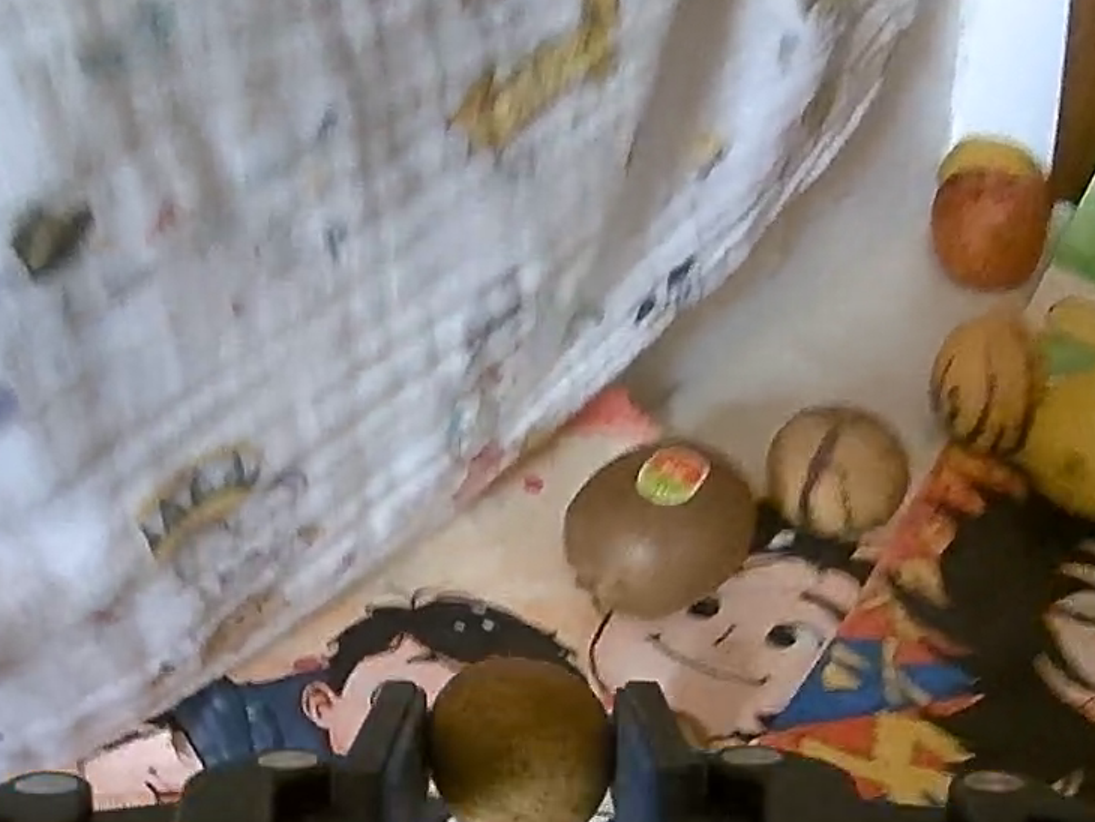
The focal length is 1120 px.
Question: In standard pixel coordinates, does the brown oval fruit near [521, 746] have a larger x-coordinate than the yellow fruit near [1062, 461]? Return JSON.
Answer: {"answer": "no"}

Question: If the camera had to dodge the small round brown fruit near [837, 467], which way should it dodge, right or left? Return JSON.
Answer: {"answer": "left"}

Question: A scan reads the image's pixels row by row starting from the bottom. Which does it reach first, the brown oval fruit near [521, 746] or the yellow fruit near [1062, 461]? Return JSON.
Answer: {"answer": "the brown oval fruit"}

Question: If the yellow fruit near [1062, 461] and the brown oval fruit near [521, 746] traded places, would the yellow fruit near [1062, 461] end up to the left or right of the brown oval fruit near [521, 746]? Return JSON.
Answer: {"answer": "left"}

